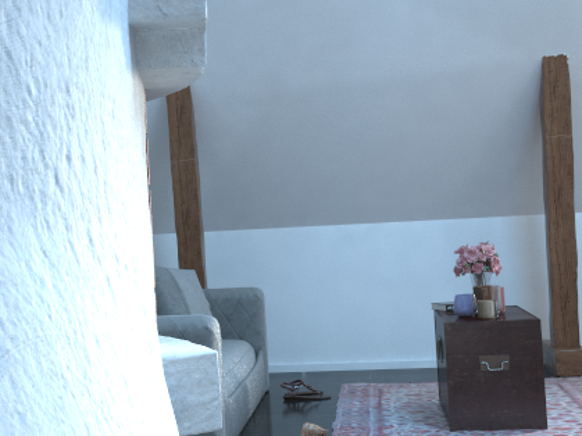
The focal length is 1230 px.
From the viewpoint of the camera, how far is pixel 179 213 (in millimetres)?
7574

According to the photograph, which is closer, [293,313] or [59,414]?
[59,414]

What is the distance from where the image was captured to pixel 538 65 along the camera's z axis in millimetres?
7360

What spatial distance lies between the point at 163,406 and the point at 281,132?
5.05 m

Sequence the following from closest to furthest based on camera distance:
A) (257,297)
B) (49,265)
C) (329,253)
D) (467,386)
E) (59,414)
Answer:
(59,414) → (49,265) → (467,386) → (257,297) → (329,253)

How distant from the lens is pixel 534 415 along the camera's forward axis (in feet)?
18.7

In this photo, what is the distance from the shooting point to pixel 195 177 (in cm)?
754

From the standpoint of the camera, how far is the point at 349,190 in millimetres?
7990

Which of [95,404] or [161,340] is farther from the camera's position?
[161,340]

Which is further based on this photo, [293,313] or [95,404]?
[293,313]

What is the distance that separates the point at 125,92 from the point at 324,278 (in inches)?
214

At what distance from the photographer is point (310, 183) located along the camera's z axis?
7.96 m

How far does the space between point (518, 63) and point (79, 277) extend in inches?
210

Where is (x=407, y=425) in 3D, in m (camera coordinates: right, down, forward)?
(0.53, 0.96, 5.86)

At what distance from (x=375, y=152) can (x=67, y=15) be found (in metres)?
5.38

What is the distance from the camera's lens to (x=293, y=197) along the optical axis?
8030 millimetres

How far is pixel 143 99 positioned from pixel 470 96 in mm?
4563

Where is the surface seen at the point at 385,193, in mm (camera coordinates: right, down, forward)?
(597, -158, 7999)

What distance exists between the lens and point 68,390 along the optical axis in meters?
2.20

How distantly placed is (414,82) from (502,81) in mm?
508

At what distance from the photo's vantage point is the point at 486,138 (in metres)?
7.71

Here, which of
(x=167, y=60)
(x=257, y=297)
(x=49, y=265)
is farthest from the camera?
(x=257, y=297)

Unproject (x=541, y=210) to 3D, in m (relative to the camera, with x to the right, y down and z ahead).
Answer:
(1.58, -0.05, 8.07)
